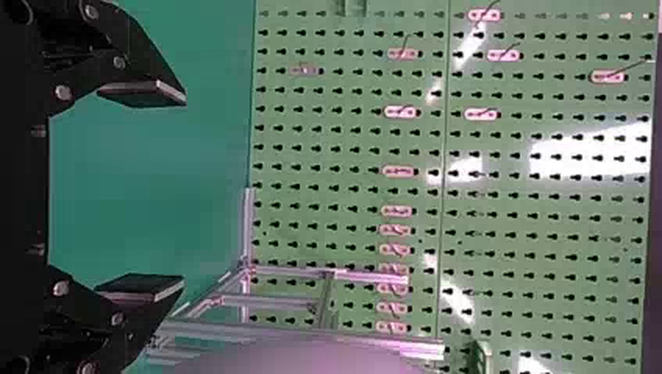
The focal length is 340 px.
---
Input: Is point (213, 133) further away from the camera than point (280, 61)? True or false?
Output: false
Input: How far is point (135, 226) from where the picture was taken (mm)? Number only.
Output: 451
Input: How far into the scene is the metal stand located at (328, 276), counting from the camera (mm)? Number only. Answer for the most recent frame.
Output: 802
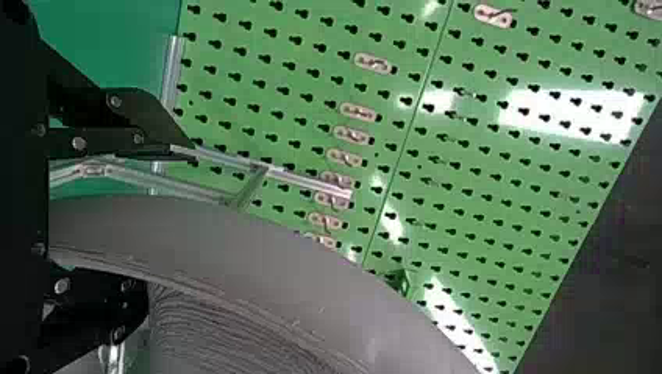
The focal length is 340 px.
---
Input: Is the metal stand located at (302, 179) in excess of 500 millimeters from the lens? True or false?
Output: true
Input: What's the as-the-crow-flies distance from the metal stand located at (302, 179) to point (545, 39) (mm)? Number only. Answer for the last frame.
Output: 568
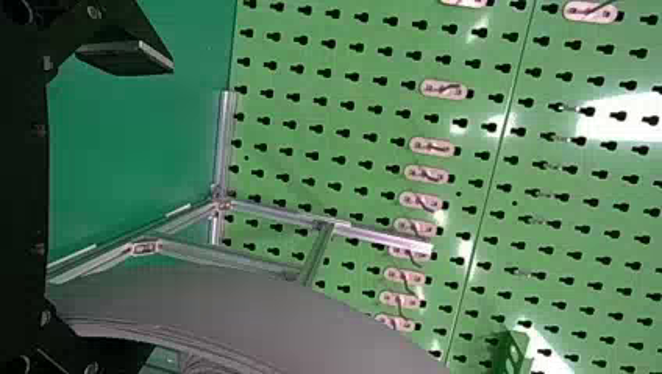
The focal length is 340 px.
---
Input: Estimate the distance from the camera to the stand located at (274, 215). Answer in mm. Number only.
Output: 632
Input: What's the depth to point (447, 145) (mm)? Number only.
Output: 593
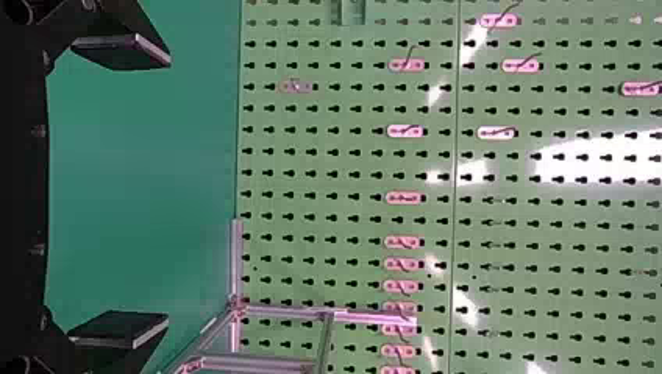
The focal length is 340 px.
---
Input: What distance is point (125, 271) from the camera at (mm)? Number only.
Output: 428
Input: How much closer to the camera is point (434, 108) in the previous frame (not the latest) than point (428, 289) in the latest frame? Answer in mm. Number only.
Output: 172
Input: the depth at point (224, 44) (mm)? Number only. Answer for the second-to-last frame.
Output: 579
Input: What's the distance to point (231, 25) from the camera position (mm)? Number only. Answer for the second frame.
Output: 646
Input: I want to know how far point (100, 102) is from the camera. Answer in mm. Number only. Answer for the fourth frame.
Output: 388
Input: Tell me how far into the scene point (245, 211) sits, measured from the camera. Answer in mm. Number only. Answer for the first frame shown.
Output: 860
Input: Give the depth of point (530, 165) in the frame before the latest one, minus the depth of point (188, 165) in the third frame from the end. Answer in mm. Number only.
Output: -136
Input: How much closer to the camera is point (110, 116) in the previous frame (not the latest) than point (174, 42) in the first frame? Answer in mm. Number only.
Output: 166
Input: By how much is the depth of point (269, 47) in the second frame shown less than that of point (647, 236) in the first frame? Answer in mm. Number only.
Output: 226
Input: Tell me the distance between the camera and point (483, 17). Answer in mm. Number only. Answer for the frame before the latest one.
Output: 551
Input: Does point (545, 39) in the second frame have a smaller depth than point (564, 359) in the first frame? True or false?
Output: true
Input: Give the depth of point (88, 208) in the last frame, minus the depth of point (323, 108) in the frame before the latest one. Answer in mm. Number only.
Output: -233
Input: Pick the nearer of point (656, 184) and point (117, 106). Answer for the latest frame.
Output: point (117, 106)
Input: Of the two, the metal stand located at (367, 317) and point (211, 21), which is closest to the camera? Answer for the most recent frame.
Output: point (211, 21)
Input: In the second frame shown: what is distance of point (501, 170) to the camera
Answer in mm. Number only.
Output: 744
